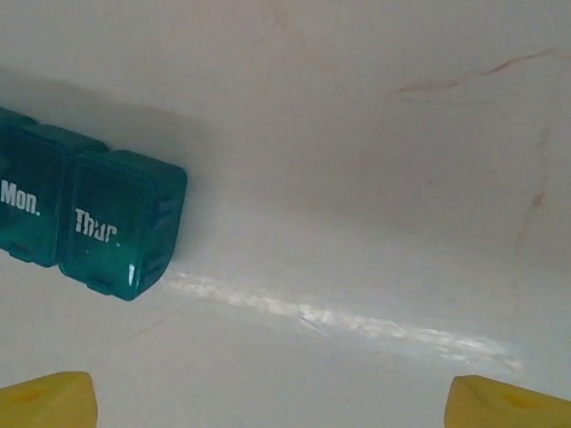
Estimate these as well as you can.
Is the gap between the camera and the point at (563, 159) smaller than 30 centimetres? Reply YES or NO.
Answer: YES.
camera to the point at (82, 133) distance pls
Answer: It's about 15.3 centimetres away.
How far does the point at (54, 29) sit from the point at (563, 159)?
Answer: It's about 15.0 centimetres.
